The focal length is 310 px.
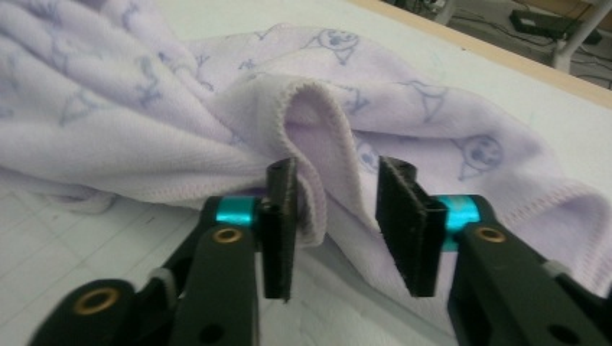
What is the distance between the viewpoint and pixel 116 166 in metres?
0.135

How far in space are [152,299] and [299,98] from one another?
7.1cm

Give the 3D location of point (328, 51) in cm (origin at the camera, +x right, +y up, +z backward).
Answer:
(1.1, 6.1, -15.7)

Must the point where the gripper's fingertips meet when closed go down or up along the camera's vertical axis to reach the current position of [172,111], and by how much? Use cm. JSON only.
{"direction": "up", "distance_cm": 3.1}

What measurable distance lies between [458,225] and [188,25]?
270 millimetres

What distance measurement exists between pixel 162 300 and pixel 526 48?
200.4 cm

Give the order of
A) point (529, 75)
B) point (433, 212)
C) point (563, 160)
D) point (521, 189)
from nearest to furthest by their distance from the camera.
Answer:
point (433, 212), point (521, 189), point (563, 160), point (529, 75)

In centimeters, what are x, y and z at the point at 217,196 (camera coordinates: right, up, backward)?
(-2.3, -0.6, -8.2)

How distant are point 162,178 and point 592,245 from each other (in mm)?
186

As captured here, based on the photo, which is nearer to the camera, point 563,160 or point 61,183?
point 61,183

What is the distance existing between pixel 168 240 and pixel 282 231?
0.098m

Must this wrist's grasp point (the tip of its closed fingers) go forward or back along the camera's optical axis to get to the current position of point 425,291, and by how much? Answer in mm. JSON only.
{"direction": "back", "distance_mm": 33}

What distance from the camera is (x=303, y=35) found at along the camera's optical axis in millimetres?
165

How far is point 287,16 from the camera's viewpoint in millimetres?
286

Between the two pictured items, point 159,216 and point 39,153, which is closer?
point 39,153

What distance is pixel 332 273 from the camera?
0.146 m

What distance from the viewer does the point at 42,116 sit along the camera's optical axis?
0.131 metres

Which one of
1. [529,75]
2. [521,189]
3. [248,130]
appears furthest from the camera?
[529,75]

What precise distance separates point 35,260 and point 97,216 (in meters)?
0.029

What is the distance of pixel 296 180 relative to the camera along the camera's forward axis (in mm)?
92

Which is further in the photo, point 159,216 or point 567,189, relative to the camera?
point 159,216

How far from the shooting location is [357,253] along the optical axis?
13.2cm

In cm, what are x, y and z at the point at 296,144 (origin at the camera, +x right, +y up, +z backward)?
(-0.3, 1.0, -11.7)

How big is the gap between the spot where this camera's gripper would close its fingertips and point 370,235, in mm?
28

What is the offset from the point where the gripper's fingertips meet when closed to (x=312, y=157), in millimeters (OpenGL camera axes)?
(-6, 12, -3)

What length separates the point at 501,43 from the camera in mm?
1581

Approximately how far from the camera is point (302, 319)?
0.133 metres
